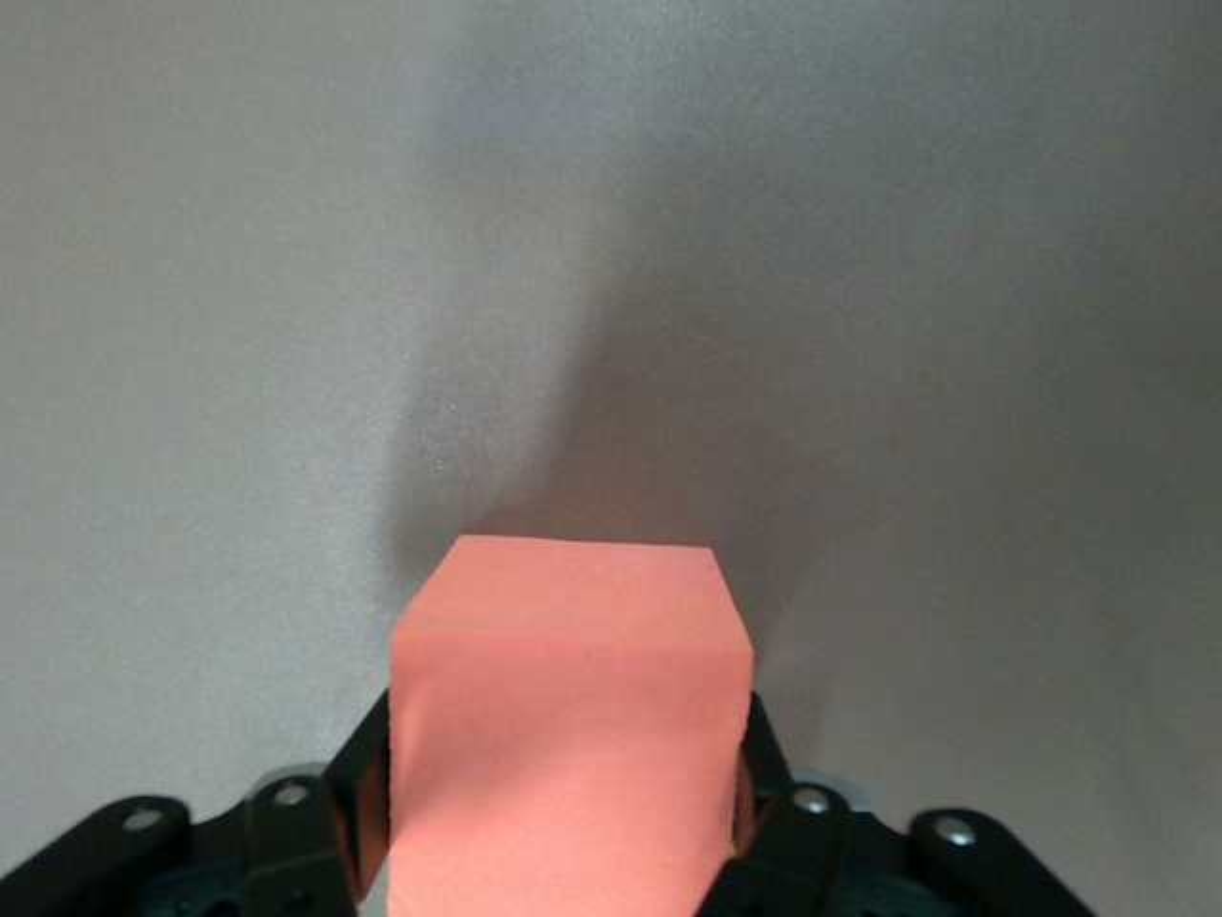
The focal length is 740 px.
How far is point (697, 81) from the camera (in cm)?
16.4
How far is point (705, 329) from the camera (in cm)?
17.4
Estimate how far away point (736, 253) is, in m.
0.171
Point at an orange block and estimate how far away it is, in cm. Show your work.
Location: (569, 677)
Edges: (392, 725), (743, 725)
Size in pixels = 743 − 392 = 351 px
Actual size ≈ 6.1 cm
Depth = focal length × actual size ÷ size in pixels = 740 × 6.1 ÷ 351 = 12.9 cm
